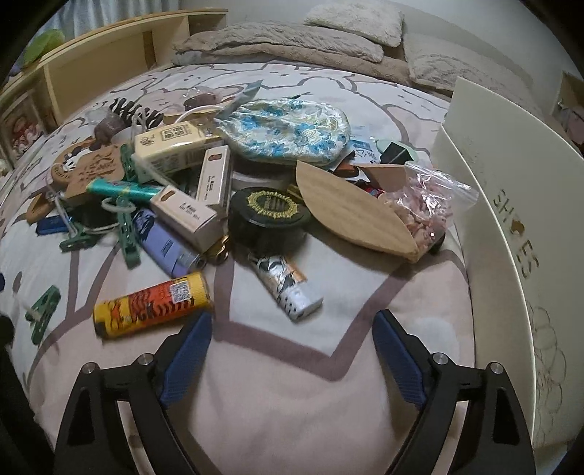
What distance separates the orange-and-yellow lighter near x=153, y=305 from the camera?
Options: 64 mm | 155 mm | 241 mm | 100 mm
100 mm
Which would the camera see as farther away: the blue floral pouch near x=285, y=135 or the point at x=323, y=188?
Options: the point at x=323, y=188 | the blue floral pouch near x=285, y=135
the blue floral pouch near x=285, y=135
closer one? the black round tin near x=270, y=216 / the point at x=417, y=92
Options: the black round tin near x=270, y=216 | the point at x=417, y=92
the black round tin near x=270, y=216
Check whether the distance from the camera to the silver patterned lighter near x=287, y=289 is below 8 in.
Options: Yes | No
Yes
